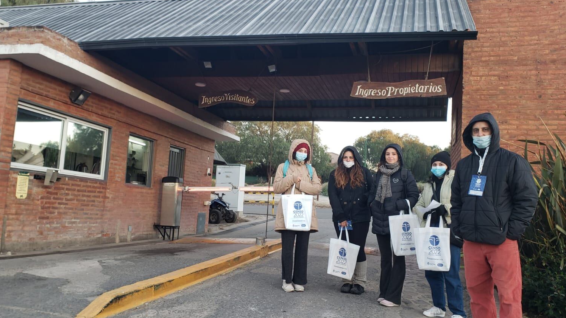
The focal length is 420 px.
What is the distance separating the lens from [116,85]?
8711 mm

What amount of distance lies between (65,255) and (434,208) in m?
6.00

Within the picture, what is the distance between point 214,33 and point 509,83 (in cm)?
561

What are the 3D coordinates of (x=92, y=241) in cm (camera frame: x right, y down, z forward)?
(-412, 179, 922)

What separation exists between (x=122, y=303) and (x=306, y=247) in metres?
2.30

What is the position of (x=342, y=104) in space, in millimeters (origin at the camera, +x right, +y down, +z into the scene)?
(1705, -1554, 12018)

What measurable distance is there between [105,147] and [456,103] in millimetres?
8147

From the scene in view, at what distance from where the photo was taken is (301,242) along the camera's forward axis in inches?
214

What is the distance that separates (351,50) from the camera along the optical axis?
823cm

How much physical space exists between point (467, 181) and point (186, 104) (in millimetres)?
9723

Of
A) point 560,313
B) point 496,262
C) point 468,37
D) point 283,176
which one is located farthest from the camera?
point 468,37

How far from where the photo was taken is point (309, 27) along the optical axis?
7866 millimetres

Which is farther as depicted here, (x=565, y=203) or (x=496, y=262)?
(x=565, y=203)

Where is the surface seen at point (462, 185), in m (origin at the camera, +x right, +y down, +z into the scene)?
(1.54, 0.23, 3.61)

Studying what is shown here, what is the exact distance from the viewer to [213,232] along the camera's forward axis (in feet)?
49.6

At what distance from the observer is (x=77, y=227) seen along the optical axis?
28.7 ft

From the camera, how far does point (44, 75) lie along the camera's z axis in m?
7.82

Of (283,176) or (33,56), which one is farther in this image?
(33,56)

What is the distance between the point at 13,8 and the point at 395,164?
13.8m

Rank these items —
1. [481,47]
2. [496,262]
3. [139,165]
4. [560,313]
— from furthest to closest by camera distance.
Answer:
[139,165], [481,47], [560,313], [496,262]

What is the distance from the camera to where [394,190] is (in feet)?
16.1

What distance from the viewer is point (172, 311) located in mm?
4244

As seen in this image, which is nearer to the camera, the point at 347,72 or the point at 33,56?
the point at 33,56
